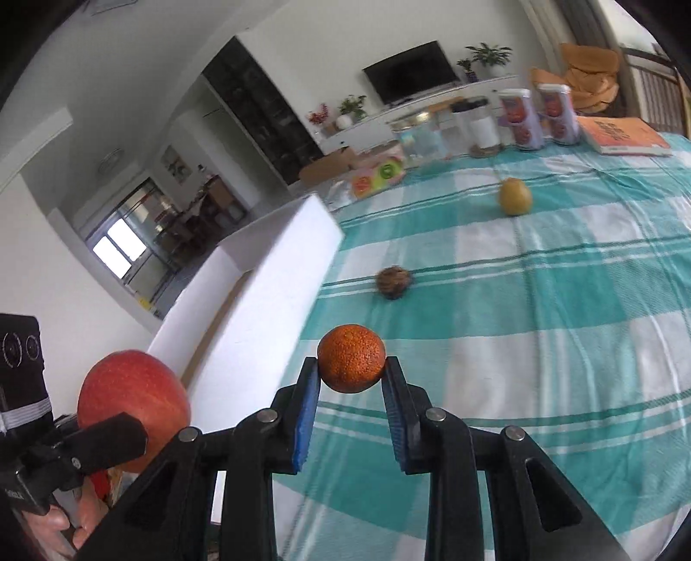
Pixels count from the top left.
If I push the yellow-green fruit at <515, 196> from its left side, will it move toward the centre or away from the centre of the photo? Away from the centre.
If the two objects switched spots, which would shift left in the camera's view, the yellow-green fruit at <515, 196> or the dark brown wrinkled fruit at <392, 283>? The yellow-green fruit.
